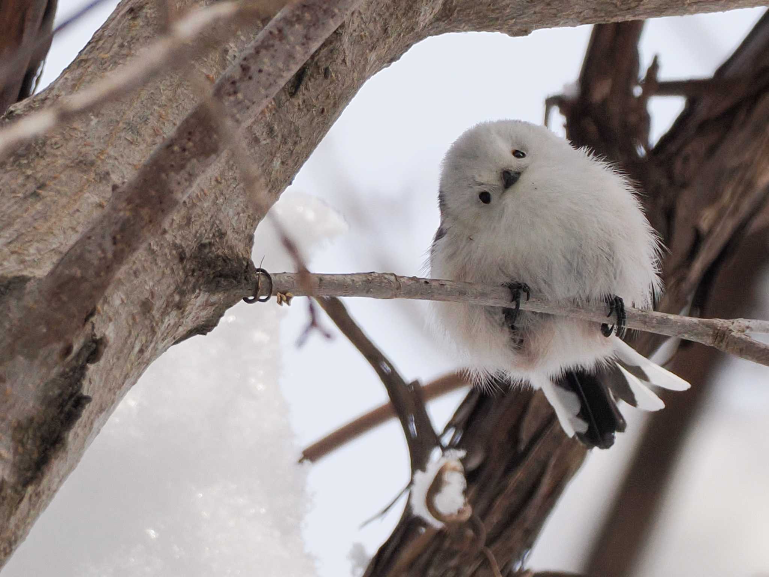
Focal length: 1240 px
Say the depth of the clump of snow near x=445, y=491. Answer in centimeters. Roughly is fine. 33 centimeters
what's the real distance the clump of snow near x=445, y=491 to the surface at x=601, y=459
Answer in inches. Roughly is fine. 5 inches
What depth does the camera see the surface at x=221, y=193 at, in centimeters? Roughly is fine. 25 centimeters
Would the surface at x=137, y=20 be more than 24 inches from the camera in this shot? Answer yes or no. no
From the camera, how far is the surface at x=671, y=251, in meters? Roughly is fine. 0.38 meters
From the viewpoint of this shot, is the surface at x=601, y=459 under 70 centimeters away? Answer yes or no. yes
